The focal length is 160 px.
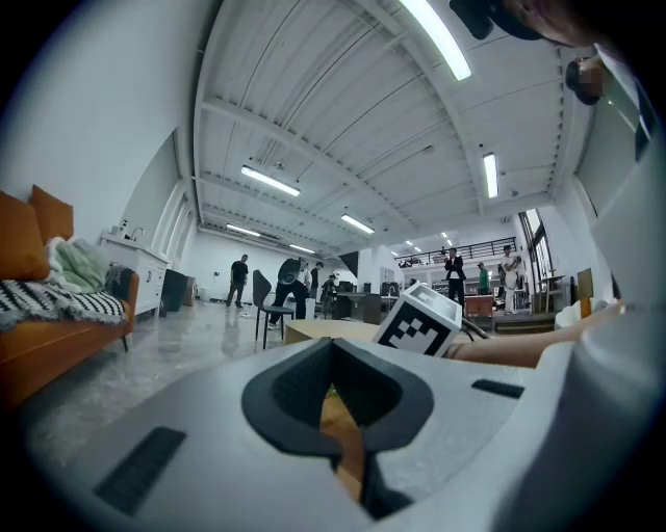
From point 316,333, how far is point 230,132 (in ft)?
10.06

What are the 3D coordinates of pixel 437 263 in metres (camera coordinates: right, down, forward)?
(3.469, 0.012, 4.531)

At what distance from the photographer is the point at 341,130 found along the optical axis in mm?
1870

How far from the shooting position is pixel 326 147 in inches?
85.74

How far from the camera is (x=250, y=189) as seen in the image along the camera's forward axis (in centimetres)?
326.0

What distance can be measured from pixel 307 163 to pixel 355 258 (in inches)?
134.47

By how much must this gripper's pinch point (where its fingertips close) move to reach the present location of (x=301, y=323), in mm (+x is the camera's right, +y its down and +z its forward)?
(-139, 222, 569)

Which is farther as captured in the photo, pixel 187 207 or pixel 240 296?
pixel 240 296

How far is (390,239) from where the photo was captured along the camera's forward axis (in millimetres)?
4735

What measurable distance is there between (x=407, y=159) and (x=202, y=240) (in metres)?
5.84

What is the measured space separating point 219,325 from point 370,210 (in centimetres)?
399.9

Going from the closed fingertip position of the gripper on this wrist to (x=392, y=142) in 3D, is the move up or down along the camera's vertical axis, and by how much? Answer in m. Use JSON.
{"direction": "up", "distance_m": 1.881}

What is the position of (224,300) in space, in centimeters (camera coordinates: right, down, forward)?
(-338.7, 121.2, 441.4)

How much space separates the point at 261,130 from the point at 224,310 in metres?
3.79

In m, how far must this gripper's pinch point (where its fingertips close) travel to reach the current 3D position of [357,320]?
3.01

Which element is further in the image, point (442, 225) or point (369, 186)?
point (442, 225)

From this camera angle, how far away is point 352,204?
369.0 cm

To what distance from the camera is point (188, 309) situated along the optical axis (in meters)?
2.52

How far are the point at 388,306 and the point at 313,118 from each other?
472.5cm

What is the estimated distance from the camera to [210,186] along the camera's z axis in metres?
3.05

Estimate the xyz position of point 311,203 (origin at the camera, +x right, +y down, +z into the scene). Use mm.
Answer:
(-467, -1500, 3775)

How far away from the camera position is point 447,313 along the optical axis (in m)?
0.13

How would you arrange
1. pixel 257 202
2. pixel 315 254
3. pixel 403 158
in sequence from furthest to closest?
pixel 315 254 > pixel 257 202 > pixel 403 158

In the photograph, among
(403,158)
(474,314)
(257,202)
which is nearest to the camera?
(403,158)

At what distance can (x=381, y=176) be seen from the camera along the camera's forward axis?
2681 mm

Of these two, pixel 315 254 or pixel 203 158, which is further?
pixel 315 254

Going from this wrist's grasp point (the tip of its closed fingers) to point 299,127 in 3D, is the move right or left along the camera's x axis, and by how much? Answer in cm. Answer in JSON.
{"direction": "left", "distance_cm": 45.9}
